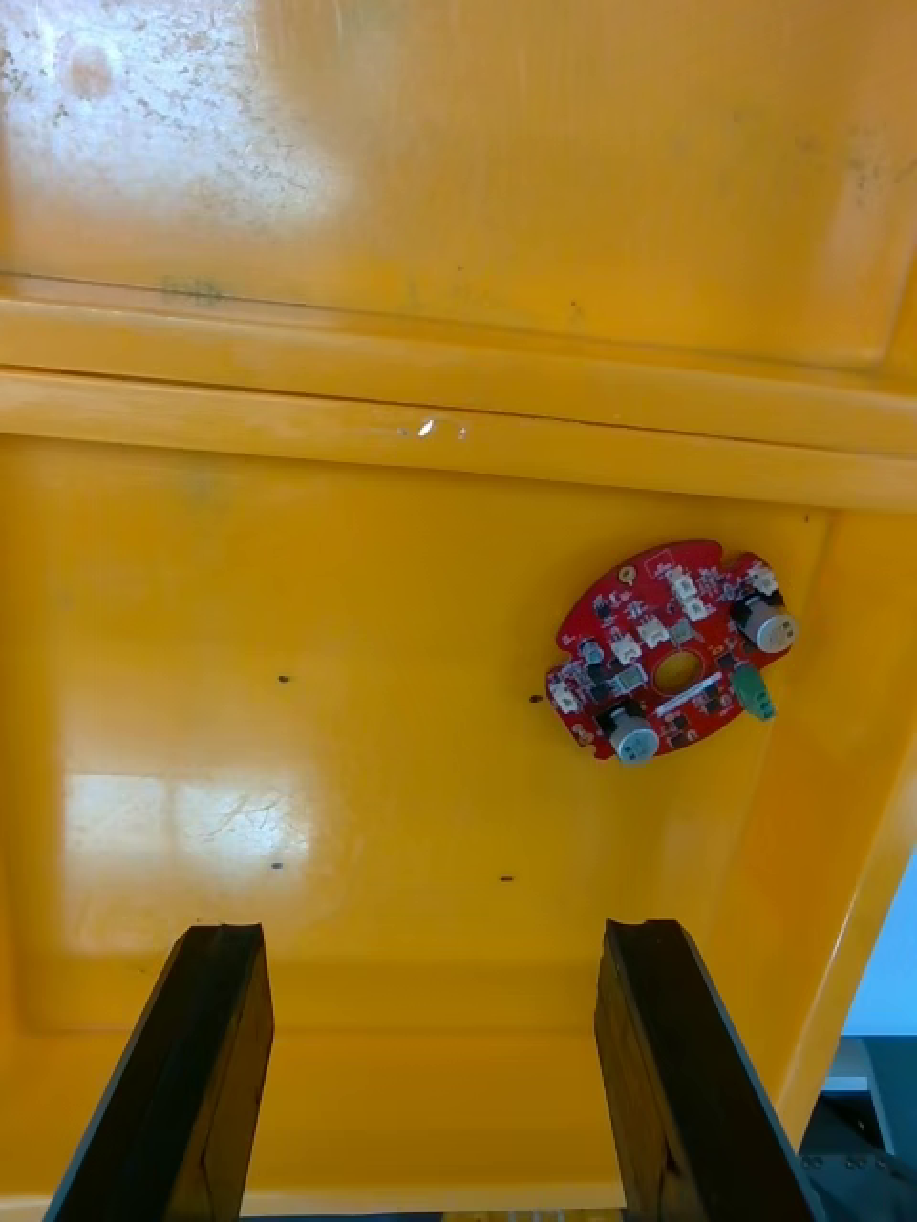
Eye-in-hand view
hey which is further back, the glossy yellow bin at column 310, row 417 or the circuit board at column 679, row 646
circuit board

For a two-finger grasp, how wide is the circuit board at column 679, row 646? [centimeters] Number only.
8.8

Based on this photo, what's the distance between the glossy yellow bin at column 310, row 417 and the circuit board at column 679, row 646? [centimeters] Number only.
16.2

